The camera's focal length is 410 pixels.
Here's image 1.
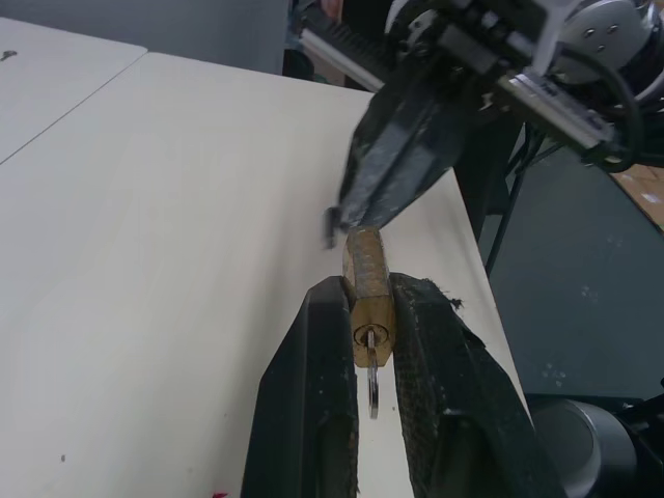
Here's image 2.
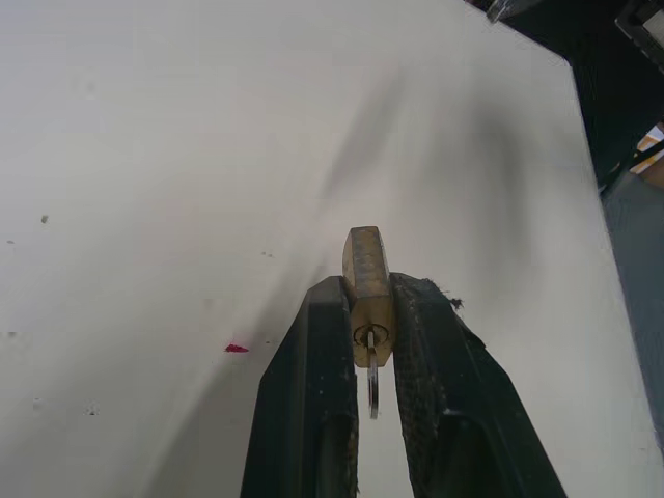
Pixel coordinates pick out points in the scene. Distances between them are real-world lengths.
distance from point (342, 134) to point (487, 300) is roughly 10.8 cm
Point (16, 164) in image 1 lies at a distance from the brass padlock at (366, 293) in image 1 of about 33.9 cm.
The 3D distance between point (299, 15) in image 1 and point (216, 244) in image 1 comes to 17.2 cm.
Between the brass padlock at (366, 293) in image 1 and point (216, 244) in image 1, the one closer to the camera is the brass padlock at (366, 293) in image 1.
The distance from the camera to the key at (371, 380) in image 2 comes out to 9.4 cm.
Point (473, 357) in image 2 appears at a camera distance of 6.8 cm.
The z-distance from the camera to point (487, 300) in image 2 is 17.9 cm.
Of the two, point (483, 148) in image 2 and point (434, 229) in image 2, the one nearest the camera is point (434, 229) in image 2.
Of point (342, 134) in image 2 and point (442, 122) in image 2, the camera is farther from point (442, 122) in image 2.
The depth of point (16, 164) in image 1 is 30.8 cm.
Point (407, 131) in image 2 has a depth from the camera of 23.7 cm.
